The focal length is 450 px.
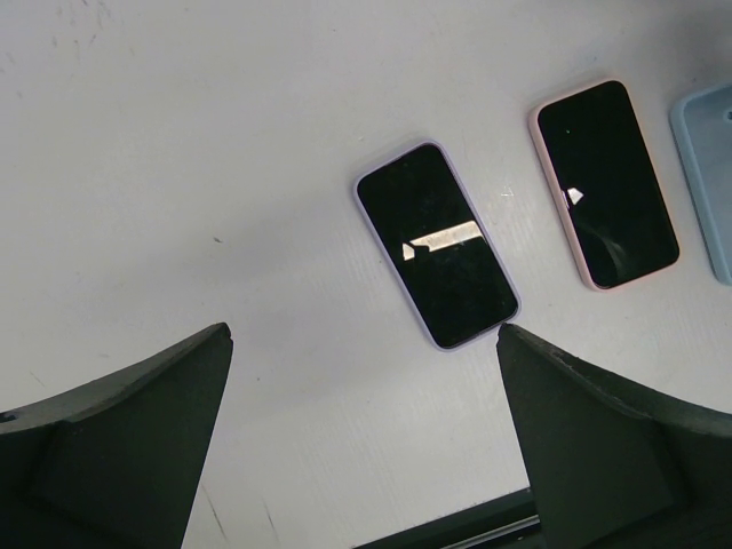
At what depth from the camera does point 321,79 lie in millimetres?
333

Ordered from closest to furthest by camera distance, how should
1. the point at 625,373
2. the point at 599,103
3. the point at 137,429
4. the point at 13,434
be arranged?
1. the point at 13,434
2. the point at 137,429
3. the point at 599,103
4. the point at 625,373

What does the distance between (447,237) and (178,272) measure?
20.8 cm

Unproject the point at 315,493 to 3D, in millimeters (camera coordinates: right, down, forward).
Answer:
(-44, 171, 360)

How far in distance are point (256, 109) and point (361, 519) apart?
333 mm

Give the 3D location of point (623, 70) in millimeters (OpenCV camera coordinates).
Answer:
(191, -158, 332)

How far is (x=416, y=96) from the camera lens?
334 millimetres

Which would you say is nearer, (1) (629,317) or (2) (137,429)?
(2) (137,429)

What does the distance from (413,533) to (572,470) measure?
313 mm

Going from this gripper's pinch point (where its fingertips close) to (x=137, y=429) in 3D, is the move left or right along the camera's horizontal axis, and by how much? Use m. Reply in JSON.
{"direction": "left", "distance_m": 0.045}

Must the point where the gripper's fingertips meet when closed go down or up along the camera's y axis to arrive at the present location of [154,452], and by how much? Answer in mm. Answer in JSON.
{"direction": "down", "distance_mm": 20}

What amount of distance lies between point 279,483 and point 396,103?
311 millimetres

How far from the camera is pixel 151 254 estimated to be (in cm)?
34.6

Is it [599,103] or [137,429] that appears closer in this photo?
[137,429]

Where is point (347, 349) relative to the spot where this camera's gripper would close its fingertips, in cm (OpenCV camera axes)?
(-1.6, 3.6, 20.1)

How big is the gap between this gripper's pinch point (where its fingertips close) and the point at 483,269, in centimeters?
20.6

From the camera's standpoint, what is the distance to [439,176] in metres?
0.330

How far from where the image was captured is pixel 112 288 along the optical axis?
1.146ft

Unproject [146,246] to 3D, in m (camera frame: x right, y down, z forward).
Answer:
(-0.172, -0.027, 0.346)

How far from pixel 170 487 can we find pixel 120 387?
3.0 cm

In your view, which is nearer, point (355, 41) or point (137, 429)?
point (137, 429)

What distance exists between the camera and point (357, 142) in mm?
337

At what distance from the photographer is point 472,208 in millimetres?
333

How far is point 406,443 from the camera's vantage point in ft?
1.168

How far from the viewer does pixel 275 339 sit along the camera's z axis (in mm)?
351

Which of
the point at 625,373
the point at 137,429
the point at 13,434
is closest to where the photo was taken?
the point at 13,434

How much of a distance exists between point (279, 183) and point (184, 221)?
79 millimetres
